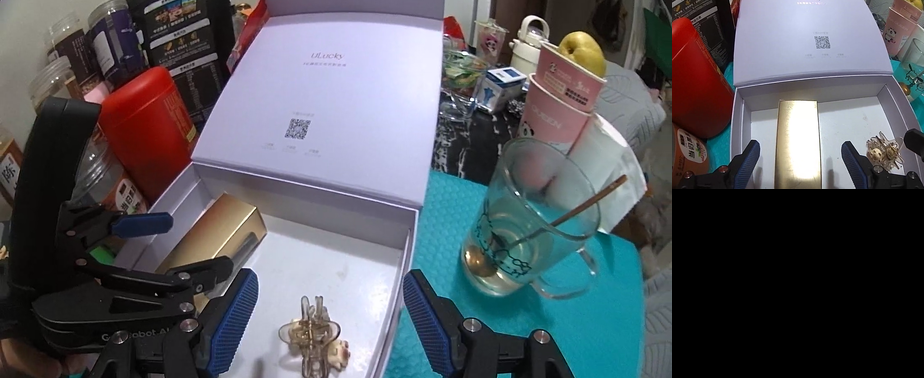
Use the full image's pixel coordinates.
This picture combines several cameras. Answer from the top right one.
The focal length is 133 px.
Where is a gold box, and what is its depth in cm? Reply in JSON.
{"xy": [798, 146], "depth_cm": 12.4}
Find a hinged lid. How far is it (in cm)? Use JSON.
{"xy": [809, 31], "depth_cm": 15.0}
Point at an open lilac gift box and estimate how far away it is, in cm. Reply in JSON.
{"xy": [899, 99], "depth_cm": 15.4}
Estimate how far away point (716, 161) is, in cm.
14.7
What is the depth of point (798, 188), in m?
0.10
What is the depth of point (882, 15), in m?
0.47
